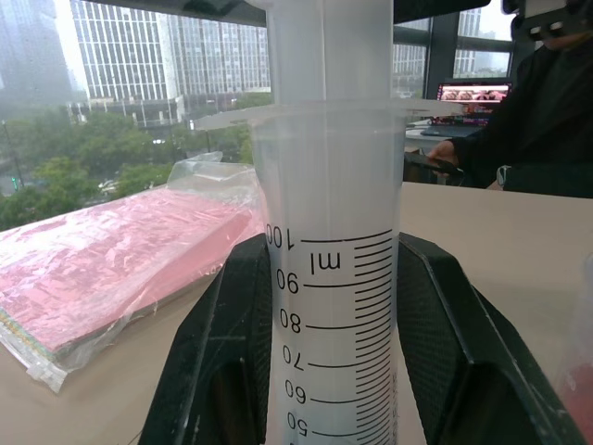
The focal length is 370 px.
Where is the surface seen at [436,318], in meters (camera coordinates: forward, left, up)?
(0.068, -0.026, -0.018)

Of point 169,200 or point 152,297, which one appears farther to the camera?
point 169,200

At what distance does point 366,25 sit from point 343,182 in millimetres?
32

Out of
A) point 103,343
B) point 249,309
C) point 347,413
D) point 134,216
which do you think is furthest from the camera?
point 134,216

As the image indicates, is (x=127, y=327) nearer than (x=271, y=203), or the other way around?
(x=271, y=203)

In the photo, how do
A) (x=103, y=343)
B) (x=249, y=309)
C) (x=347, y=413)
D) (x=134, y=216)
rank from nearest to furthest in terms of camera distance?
(x=249, y=309) < (x=347, y=413) < (x=103, y=343) < (x=134, y=216)

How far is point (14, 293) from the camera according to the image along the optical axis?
0.277m

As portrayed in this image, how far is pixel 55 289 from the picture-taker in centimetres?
28.3

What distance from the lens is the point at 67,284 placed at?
0.291 meters

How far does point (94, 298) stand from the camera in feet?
0.893

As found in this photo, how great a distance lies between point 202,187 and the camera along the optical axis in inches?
19.69

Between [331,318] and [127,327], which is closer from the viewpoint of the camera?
[331,318]

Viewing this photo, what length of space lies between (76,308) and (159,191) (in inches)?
10.92

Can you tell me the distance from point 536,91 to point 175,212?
0.970 m

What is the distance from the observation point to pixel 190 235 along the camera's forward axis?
372mm

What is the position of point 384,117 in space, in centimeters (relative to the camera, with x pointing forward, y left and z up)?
(7.6, -1.8, 2.2)

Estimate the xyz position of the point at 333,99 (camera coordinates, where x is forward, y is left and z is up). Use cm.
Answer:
(7.6, -0.7, 2.6)

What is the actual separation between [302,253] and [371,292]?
18 millimetres

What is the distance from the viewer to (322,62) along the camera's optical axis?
0.245 ft

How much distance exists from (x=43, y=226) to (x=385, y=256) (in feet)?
1.460

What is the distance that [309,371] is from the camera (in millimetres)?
88

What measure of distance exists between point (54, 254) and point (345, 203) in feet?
1.177

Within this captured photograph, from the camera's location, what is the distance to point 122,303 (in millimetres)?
265
